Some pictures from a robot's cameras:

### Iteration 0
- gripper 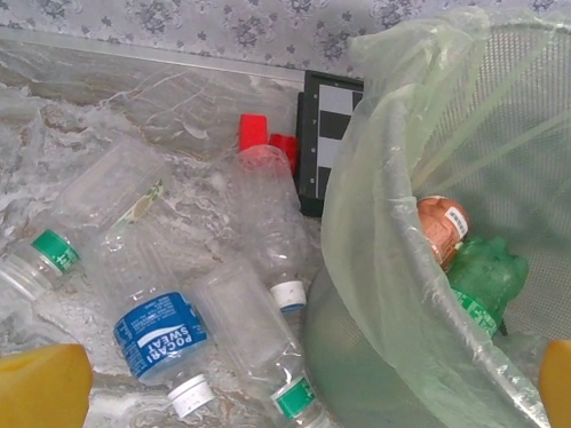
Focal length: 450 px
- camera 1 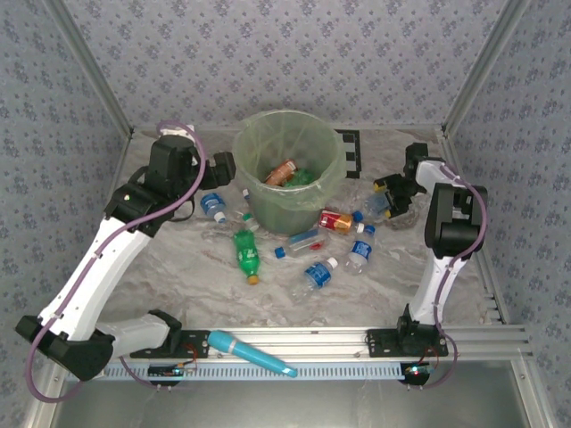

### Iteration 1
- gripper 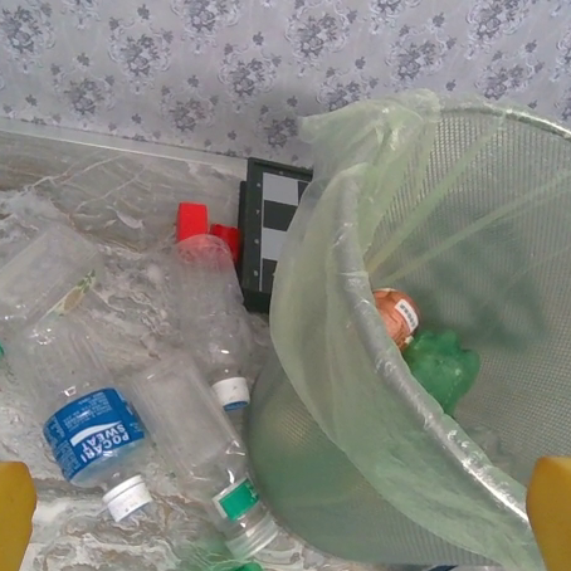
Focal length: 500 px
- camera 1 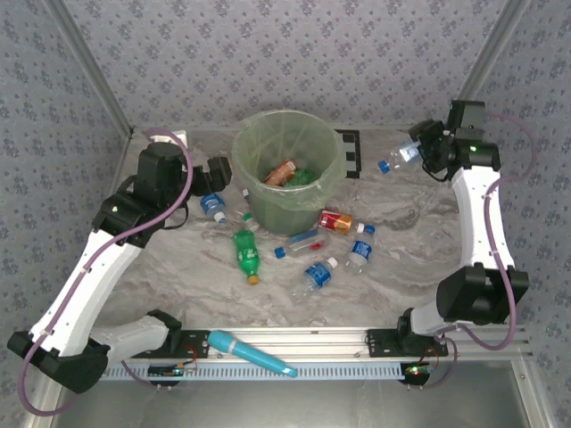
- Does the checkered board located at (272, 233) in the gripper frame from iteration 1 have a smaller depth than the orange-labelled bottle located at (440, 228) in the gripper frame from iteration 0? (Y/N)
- N

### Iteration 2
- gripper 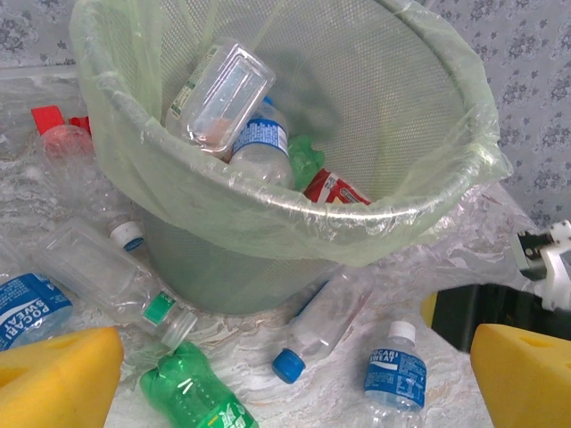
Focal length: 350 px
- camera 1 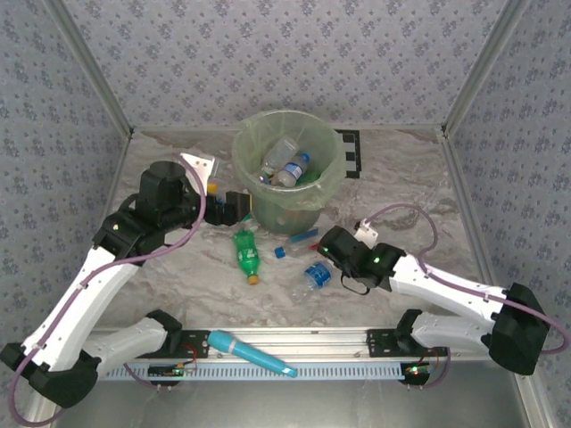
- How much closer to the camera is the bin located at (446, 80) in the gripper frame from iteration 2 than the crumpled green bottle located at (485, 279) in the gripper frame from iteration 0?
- 97 mm
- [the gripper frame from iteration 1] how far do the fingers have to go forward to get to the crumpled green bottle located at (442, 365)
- 279 mm
